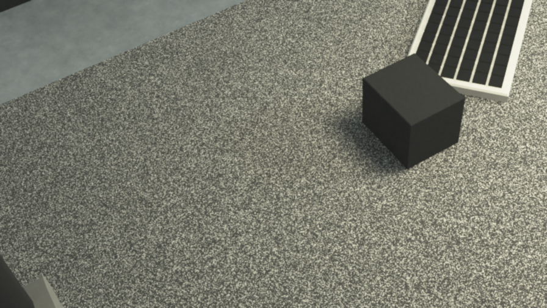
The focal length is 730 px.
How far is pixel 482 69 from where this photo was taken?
87.9 centimetres

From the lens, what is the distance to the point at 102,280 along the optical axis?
75.1 cm

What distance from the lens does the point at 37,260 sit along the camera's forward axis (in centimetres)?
77.5

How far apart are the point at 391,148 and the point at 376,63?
5.94 inches

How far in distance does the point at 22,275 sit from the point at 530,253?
1.720ft

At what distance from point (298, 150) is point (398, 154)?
115 millimetres

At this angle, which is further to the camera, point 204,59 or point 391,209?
point 204,59

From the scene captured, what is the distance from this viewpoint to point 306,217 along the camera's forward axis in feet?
2.560

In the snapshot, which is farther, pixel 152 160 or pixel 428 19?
pixel 428 19

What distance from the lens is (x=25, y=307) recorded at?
1.793ft

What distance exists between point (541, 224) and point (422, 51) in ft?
0.901

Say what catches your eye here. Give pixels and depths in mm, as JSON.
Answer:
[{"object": "box", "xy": [411, 110], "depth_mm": 770}]

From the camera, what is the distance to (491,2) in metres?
0.960

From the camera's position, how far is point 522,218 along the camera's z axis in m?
0.756

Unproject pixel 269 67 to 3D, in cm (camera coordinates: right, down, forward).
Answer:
(-0.5, -11.2, 94.0)

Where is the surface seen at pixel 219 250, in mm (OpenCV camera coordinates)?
(-57, 101, 763)

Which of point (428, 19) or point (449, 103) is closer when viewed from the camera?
point (449, 103)

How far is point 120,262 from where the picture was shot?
76.4 centimetres
